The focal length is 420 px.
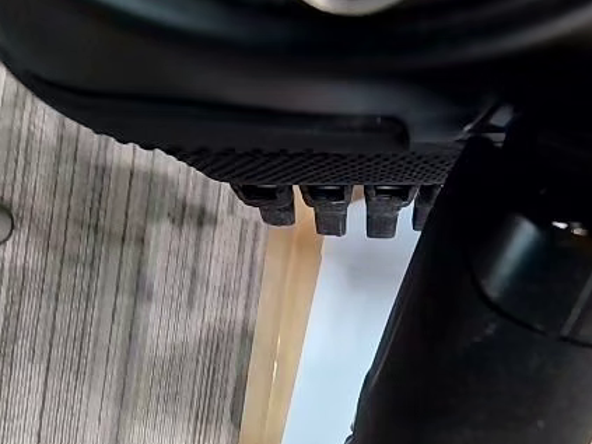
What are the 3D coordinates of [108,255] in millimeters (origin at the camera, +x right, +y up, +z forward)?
(-220, -42, 550)

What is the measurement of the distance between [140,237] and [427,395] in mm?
533

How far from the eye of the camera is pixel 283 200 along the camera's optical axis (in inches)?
6.70

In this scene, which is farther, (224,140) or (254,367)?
(254,367)

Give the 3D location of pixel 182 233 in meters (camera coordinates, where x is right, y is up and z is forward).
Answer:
(-0.144, -0.016, 0.586)

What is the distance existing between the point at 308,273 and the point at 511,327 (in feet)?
1.644

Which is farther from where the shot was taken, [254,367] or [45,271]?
[254,367]

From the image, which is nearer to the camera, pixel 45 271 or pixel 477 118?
pixel 477 118

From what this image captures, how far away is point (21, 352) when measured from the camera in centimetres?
51.1

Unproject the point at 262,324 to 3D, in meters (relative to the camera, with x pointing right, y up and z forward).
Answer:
(-0.049, -0.152, 0.635)

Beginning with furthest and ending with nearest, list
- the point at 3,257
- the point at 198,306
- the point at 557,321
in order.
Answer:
the point at 198,306
the point at 3,257
the point at 557,321

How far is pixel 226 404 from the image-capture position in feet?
2.000

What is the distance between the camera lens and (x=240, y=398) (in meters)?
0.619

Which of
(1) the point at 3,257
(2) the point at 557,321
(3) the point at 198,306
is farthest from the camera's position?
(3) the point at 198,306

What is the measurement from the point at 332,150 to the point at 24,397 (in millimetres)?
571

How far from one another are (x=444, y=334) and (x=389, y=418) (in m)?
0.027

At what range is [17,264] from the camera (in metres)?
0.513

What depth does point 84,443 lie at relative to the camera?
1.752 feet

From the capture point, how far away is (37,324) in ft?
1.703

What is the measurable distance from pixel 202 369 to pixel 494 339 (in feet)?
1.911

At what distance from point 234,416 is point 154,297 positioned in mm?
209

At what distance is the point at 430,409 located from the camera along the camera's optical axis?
7.7cm

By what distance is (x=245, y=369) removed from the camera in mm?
622
